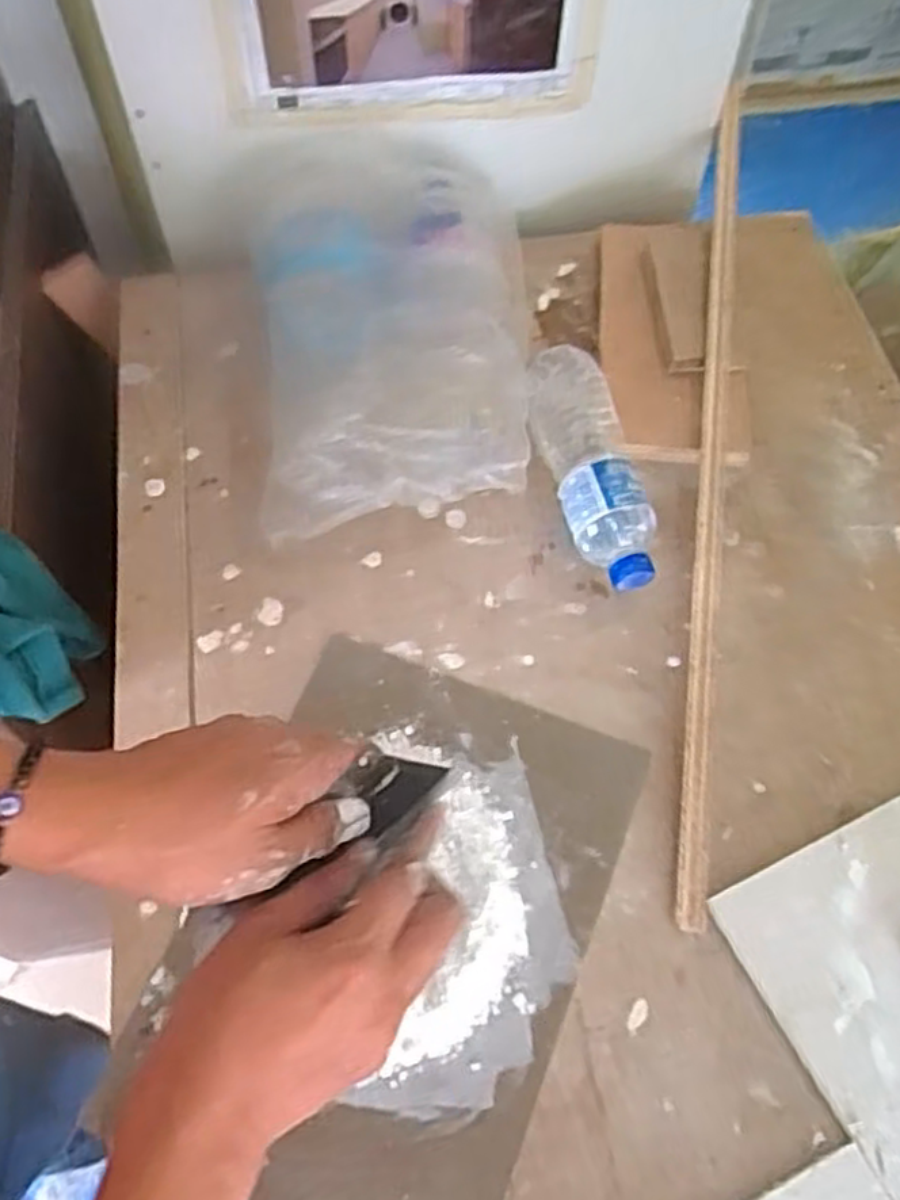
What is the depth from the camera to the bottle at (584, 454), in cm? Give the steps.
Opposite edges: (548, 347), (637, 589)
True span across the line of sight: about 19.8 cm
Apparent span = sqrt((637 - 548)^2 + (589 - 347)^2) = 258 px
Focal length: about 950 px
Distance = focal length * true span / apparent span = 950 * 19.8 / 258 = 72.9 cm
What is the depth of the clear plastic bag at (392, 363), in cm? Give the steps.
Opposite edges: (382, 136), (382, 510)
True span across the line of sight: about 30.4 cm
Apparent span = 510 - 136 = 374 px
Distance = focal length * true span / apparent span = 950 * 30.4 / 374 = 77.2 cm
